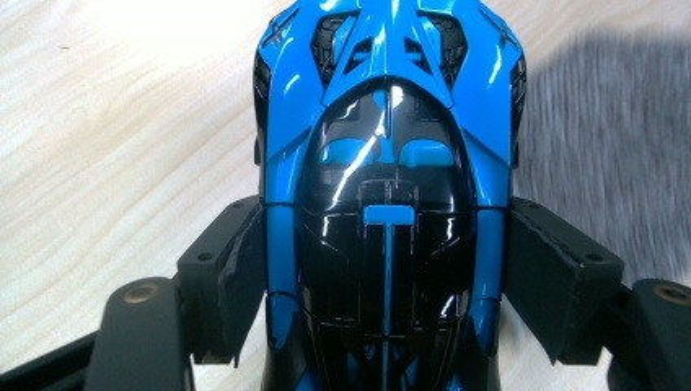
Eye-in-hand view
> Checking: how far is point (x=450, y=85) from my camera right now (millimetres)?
79 millimetres
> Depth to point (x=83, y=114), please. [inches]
7.2 inches
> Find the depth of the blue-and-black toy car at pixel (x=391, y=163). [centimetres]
7.7 centimetres
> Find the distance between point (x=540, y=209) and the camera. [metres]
0.082 metres
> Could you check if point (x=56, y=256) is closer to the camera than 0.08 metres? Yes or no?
no
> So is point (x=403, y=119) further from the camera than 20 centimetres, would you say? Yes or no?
no
